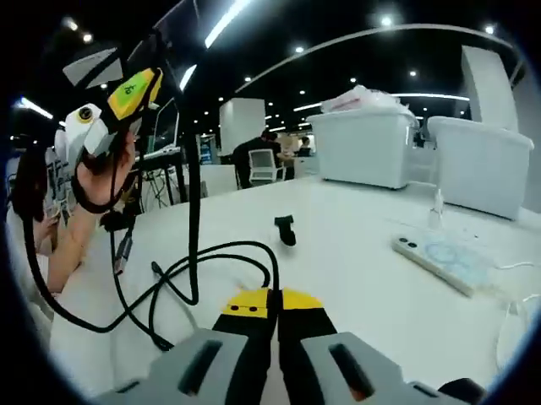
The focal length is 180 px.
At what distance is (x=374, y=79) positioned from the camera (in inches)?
124.50

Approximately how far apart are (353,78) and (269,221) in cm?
468.6

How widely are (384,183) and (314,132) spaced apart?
0.350 metres

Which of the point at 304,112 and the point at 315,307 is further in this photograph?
the point at 304,112

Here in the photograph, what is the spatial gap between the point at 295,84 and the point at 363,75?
1.831 metres

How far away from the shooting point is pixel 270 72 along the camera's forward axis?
3.333 meters

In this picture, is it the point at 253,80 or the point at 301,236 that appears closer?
the point at 301,236

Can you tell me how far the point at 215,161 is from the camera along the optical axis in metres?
5.297

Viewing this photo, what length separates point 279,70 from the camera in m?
3.276

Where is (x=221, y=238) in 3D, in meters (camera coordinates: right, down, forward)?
(-0.101, 0.060, 0.289)

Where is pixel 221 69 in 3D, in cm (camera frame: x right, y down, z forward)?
(-127.8, -289.8, 290.9)

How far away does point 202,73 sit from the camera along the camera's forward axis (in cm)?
290.3

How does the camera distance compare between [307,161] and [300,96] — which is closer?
[307,161]

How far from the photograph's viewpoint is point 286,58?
263.1cm

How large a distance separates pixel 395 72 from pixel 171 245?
15.339 feet

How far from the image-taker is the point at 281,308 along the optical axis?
0.080 m

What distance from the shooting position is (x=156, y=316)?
0.382 ft

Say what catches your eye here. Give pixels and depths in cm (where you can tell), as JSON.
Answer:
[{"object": "black cable", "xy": [190, 278]}, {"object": "white table", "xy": [355, 278], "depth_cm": 17.0}]
